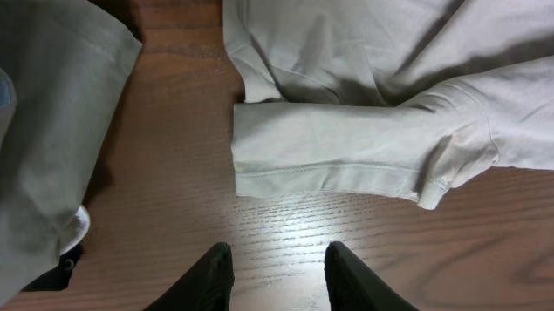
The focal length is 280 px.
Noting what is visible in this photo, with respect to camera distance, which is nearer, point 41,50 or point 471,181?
point 41,50

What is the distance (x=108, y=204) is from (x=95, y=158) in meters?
0.061

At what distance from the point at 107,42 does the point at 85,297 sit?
21.7 cm

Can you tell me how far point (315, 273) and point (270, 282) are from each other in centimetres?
3.9

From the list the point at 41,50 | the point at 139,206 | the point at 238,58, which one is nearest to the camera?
the point at 41,50

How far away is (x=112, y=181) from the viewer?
0.705 feet

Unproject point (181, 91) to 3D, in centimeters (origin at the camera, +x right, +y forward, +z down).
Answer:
(-6.7, 19.7, -4.4)

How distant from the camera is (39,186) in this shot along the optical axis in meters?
0.156

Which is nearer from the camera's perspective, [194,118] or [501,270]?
[194,118]

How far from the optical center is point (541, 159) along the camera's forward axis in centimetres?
21.8

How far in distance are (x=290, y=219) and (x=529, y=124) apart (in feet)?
0.640

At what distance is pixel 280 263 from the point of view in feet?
0.786

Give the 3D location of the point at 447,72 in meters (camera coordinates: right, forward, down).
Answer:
(0.121, 0.198, -0.059)

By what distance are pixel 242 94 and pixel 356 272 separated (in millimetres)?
154

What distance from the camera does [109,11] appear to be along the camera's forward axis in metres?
0.181

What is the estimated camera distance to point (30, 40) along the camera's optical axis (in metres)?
0.145

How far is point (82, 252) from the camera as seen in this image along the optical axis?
231 millimetres

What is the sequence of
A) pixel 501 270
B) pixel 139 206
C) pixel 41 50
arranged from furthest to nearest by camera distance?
pixel 501 270, pixel 139 206, pixel 41 50

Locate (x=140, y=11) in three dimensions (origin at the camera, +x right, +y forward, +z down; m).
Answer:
(-0.088, 0.182, -0.093)

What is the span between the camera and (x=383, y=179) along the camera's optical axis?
8.65 inches

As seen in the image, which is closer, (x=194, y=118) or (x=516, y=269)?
(x=194, y=118)

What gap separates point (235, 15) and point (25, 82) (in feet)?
0.400

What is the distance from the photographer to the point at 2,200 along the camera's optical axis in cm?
14.5
